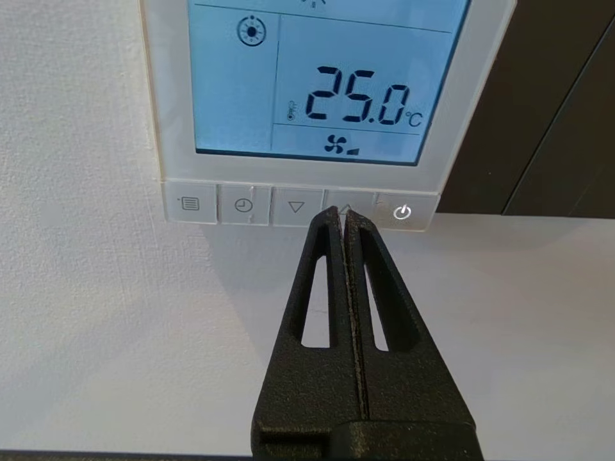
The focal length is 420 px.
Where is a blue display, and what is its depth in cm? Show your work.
Pixel: (320, 71)
Edges: (193, 82), (442, 82)
Size in pixels = 442 - 193 = 249 px
Physical size ≈ 6.2 cm
Distance from the camera = focal length · physical size / size in pixels = 420 · 6.2 / 249 = 10.5 cm
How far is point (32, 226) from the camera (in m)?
0.143
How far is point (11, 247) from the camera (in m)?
0.148
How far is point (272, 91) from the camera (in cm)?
10.3
